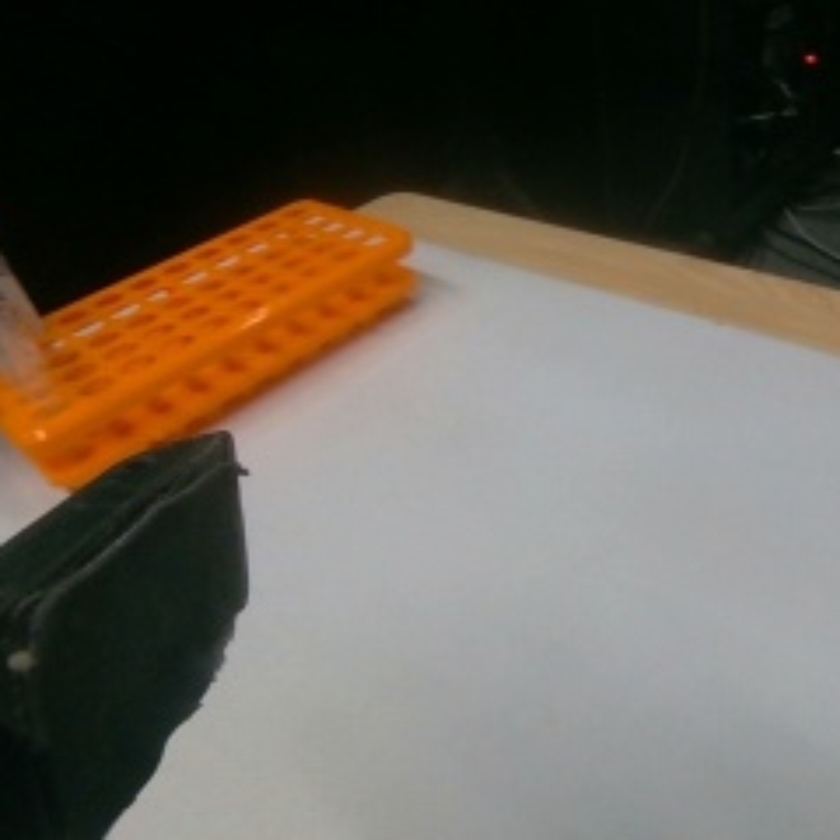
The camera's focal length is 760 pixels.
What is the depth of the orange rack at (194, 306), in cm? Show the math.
Physical span ≈ 23.9 cm
Edge pixels: (0, 430), (407, 235)
Span in pixels = sqrt((407 - 0)^2 + (430 - 235)^2) = 451 px
Depth = focal length * physical span / span in pixels = 760 * 23.9 / 451 = 40.3 cm
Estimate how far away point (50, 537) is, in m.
0.065
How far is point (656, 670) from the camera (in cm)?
26.6
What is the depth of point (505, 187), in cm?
166.6
